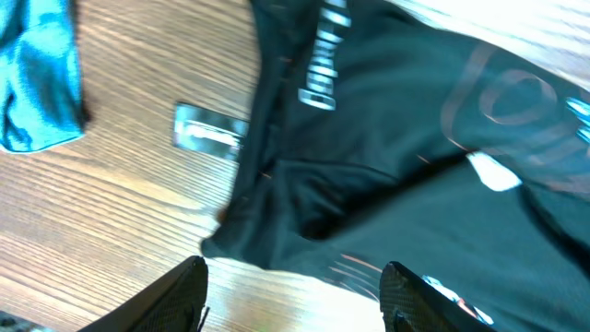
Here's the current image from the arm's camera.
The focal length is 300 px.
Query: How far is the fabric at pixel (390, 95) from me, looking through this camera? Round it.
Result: around 0.15 meters
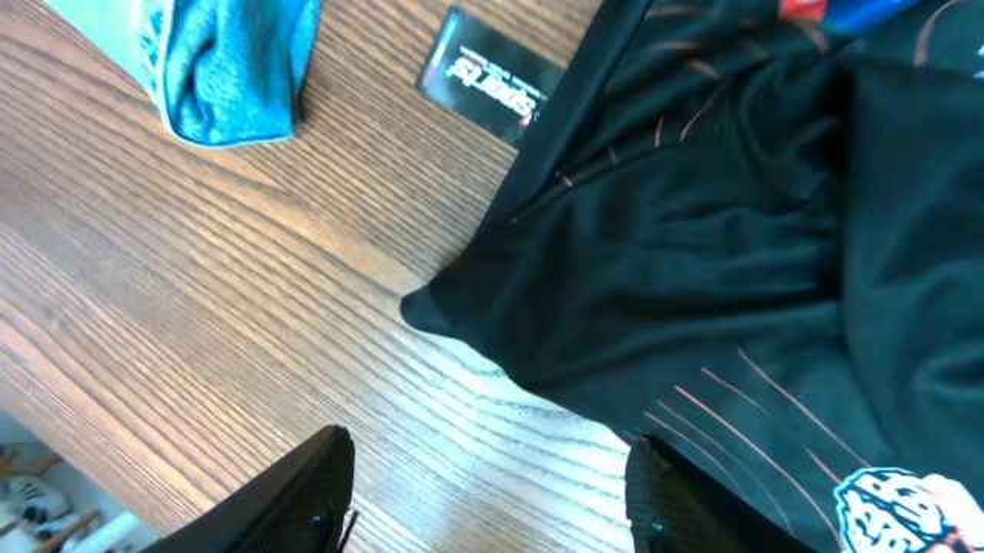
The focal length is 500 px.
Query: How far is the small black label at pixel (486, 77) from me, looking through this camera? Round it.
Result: around 0.17 meters
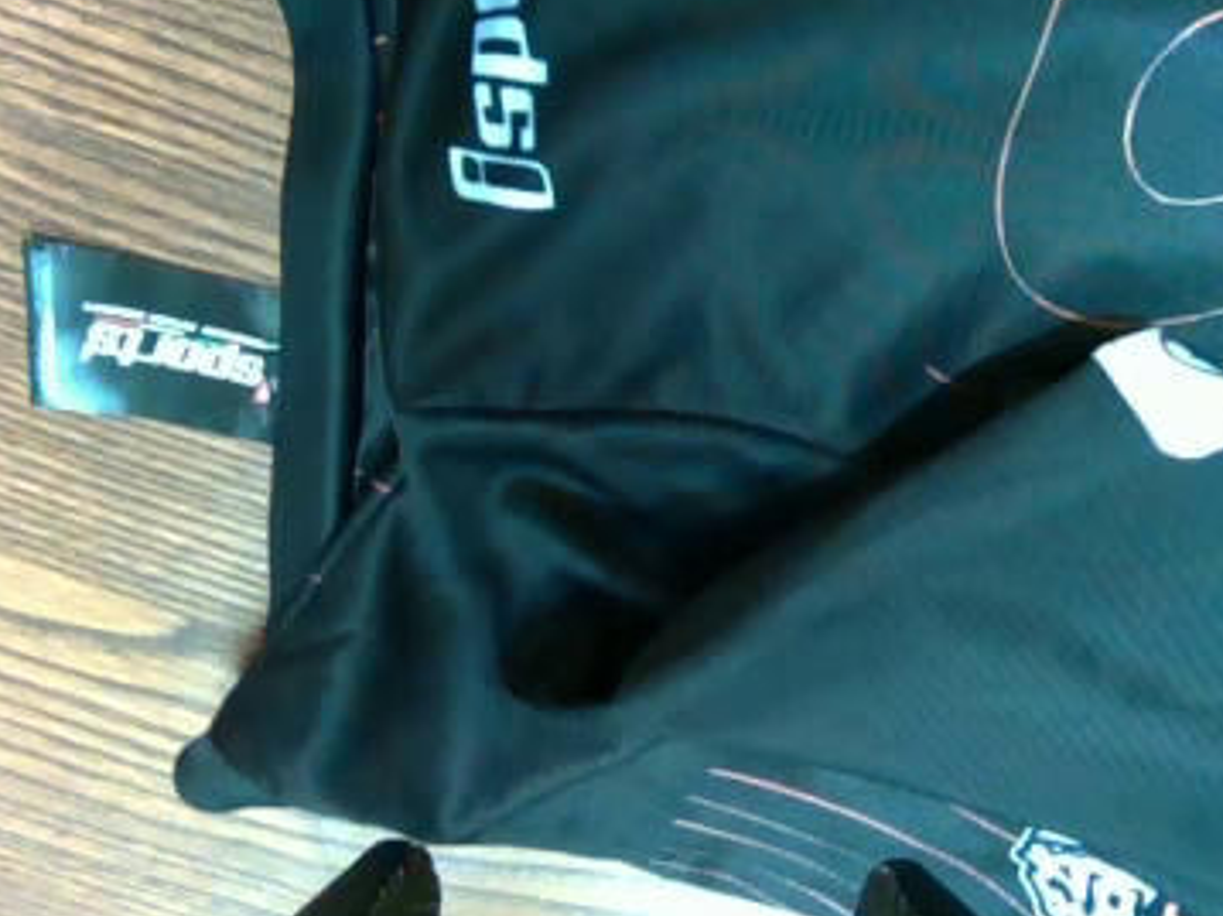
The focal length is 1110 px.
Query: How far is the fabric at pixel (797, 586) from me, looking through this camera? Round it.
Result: around 0.18 meters
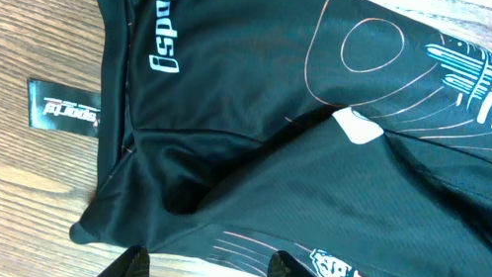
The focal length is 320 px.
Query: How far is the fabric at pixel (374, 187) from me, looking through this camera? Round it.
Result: around 0.17 meters
